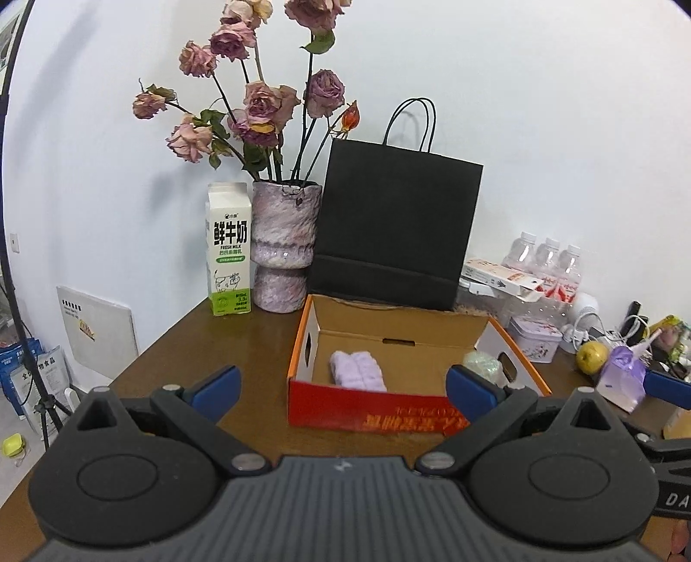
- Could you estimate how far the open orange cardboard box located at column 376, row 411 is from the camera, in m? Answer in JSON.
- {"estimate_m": 0.330}
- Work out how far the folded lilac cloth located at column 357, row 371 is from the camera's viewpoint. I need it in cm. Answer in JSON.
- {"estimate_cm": 38.6}
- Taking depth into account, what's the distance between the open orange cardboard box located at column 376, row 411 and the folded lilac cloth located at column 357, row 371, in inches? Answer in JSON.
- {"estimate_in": 2.6}
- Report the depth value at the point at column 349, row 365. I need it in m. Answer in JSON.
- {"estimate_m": 0.394}
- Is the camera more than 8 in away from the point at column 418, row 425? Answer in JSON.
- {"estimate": true}
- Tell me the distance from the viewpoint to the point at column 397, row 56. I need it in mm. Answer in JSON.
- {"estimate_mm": 500}
